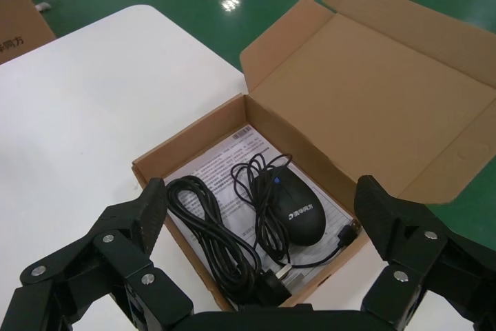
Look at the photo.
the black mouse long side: 98 millimeters.
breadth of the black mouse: 51 millimeters.
